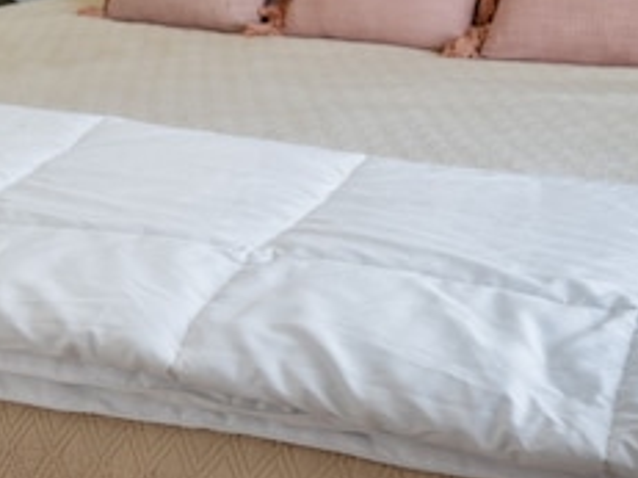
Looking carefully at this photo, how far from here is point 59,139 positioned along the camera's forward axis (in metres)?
1.42

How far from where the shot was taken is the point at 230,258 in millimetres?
1063

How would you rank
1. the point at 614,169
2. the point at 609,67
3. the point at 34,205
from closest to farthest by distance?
the point at 34,205 < the point at 614,169 < the point at 609,67

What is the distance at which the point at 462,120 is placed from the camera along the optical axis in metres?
1.71

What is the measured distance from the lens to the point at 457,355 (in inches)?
34.6

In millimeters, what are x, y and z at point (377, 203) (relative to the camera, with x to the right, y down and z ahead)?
(56, -35, 1171)

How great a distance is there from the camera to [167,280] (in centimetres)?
101

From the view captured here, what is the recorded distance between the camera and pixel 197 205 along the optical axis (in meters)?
1.17

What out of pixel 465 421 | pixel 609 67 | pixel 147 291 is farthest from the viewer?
pixel 609 67

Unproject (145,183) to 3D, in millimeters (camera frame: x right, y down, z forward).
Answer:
(-177, -57, 1234)

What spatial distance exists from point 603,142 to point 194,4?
114 cm

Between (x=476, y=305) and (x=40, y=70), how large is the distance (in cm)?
130

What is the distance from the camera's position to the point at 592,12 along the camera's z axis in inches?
83.9

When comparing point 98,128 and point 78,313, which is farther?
point 98,128

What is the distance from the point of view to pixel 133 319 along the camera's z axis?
95 cm

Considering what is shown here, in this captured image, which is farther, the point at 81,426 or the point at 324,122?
the point at 324,122

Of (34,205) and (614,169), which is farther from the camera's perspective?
(614,169)

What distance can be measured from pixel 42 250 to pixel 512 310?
420 mm

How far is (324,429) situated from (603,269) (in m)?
0.28

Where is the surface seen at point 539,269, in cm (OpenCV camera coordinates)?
(19, 2, 101)

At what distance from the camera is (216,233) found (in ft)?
3.62

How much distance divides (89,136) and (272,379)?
2.06ft

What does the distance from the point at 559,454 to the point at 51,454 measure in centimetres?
41
